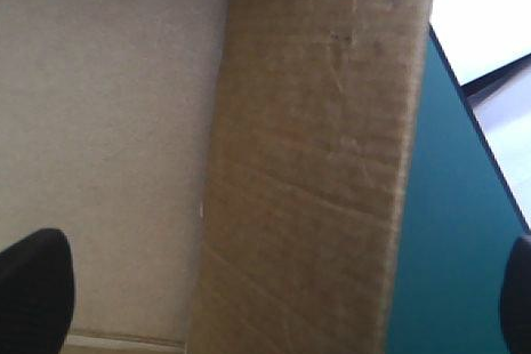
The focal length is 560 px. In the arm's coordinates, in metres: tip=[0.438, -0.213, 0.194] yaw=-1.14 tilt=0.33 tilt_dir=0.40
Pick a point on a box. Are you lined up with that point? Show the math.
Box: pixel (80, 22)
Going straight down, the gripper lands at: (282, 194)
Offset right in the picture: about -0.084 m
Offset up in the picture: about 0.069 m
Picture right, in the arm's axes = (cos(yaw), sin(yaw)) = (cos(-1.14), sin(-1.14)) = (0.418, -0.909)
Picture up, in the arm's axes = (-sin(yaw), cos(yaw)) = (0.909, 0.418)
Move = offset right * picture right + offset up * picture up = -0.084 * (0.418, -0.909) + 0.069 * (0.909, 0.418) = (0.028, 0.105) m
Target = tip + move = (0.438, -0.213) + (0.028, 0.105) = (0.466, -0.108) m
Length of the move = sqrt(0.028^2 + 0.105^2) = 0.109 m
Lined up (within 0.02 m)? 0.109 >= 0.02, so no
